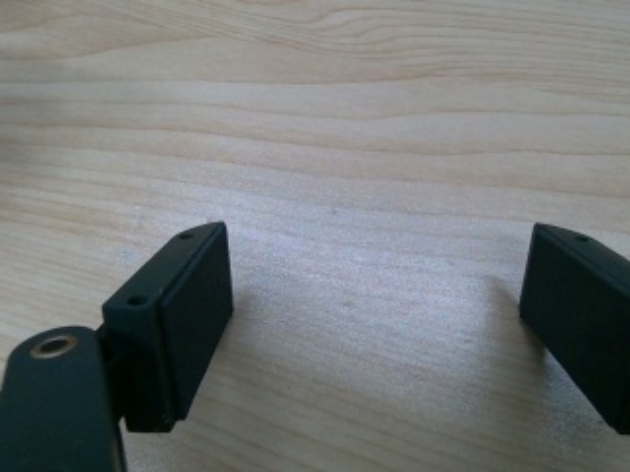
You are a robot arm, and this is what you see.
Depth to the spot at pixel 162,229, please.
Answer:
about 0.116m
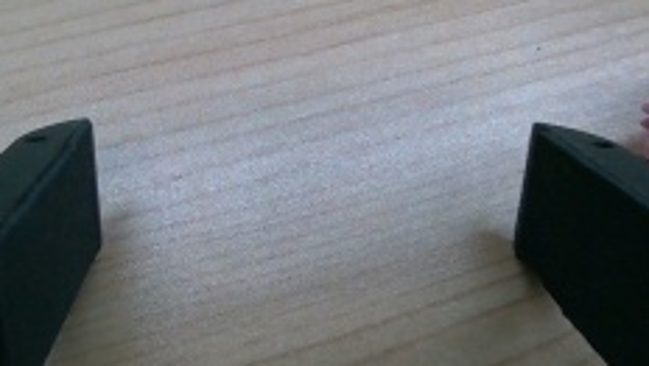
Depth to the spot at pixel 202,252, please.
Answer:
about 0.107m
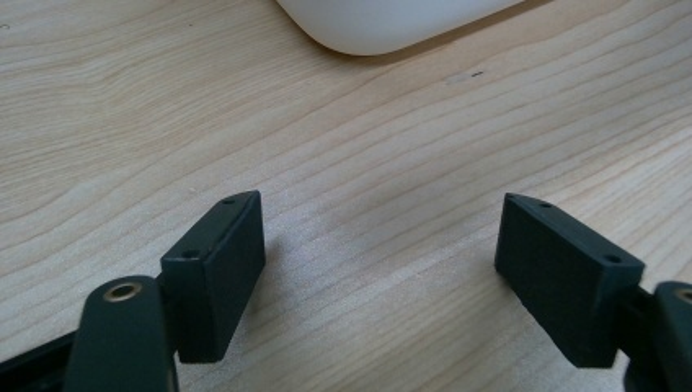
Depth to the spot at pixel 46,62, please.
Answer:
about 0.146m
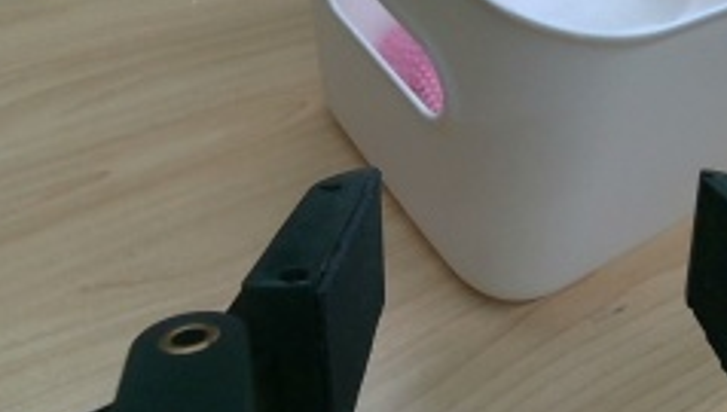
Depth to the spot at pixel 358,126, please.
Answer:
about 0.299m
